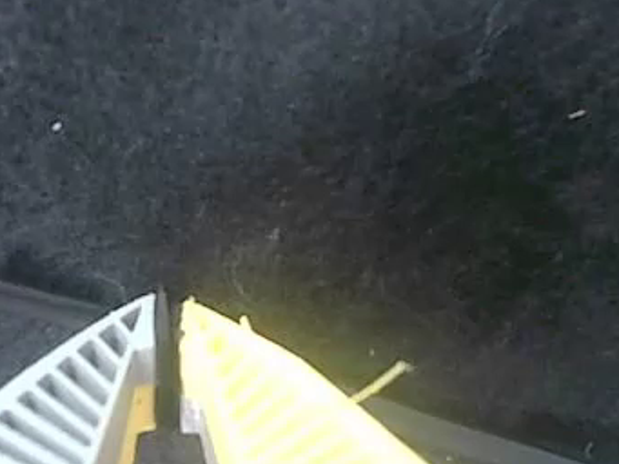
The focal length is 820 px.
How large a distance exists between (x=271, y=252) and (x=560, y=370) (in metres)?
0.046

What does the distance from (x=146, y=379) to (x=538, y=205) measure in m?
0.056

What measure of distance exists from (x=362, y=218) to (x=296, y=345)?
21 millimetres

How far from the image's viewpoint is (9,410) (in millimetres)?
92

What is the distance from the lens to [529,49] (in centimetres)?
10.0

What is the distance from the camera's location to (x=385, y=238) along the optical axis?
0.360 ft

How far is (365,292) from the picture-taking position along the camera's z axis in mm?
113

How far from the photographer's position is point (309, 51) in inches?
3.84

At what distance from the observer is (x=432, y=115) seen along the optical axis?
103mm

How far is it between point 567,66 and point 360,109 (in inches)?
0.99

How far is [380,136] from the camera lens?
4.07 inches

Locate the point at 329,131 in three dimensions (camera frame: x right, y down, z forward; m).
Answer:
(0.002, -0.013, 0.102)

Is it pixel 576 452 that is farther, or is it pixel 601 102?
pixel 576 452

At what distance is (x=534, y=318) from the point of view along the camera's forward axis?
0.118 metres

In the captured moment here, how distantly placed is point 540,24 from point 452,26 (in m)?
0.010

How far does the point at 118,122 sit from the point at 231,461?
0.042 meters

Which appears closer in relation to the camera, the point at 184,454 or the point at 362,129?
the point at 362,129

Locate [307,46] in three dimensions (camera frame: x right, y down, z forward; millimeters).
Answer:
(0, -22, 97)

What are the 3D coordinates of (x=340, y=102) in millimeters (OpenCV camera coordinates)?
(4, -16, 101)

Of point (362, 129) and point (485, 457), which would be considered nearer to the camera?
point (362, 129)

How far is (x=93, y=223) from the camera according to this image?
0.345 ft
